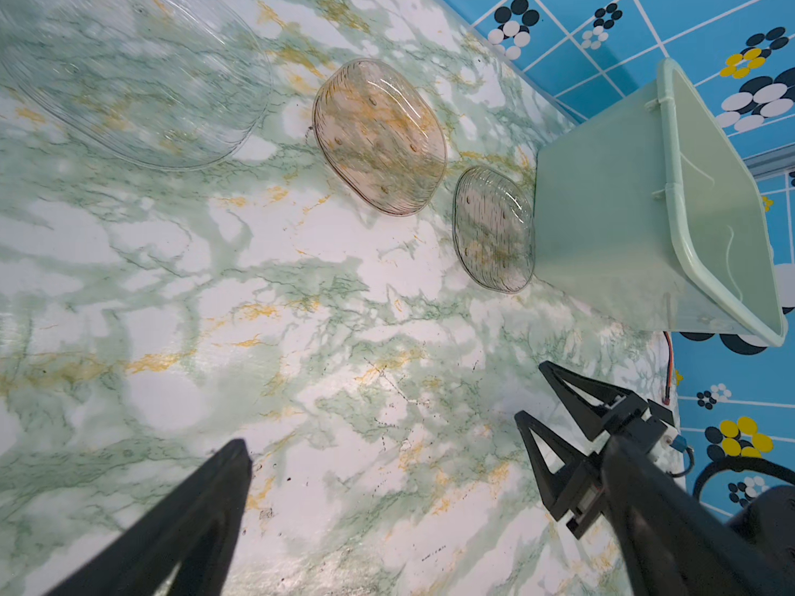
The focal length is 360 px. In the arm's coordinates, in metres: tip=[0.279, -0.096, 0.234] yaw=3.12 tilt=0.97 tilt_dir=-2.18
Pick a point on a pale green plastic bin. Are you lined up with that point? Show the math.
Pale green plastic bin: pixel (652, 241)
Going straight down, the gripper lands at: (228, 401)
Gap right in the picture ≈ 0.336 m
Gap up in the picture ≈ 0.134 m
Picture right, in the arm's axes = (cos(yaw), sin(yaw)) = (cos(3.12), sin(3.12)) = (-1.000, 0.022)
Picture up, in the arm's axes = (-sin(yaw), cos(yaw)) = (-0.022, -1.000)
Move = gap right × picture right + gap up × picture up = 0.336 × (-1.000, 0.022) + 0.134 × (-0.022, -1.000) = (-0.339, -0.127) m
New position = tip + move = (0.279, -0.096) + (-0.339, -0.127) = (-0.060, -0.223) m
Distance to move = √((-0.339)² + (-0.127)²) = 0.362 m
Lined up (within 0.02 m)? 0.362 ≥ 0.02, so no
